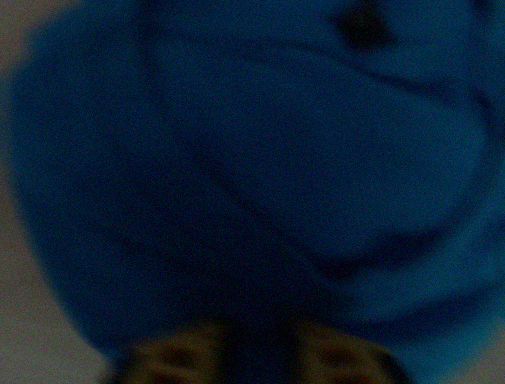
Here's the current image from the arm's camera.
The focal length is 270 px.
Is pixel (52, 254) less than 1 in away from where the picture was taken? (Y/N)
N
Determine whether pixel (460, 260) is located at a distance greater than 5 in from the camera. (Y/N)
N
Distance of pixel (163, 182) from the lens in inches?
2.9 in
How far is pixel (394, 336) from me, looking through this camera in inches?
3.4 in
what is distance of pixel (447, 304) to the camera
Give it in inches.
3.3 in
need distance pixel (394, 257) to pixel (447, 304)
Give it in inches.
1.9 in
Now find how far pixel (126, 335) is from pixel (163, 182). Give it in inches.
2.5 in
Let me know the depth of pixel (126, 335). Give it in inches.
3.3 in
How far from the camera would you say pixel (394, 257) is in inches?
3.1 in
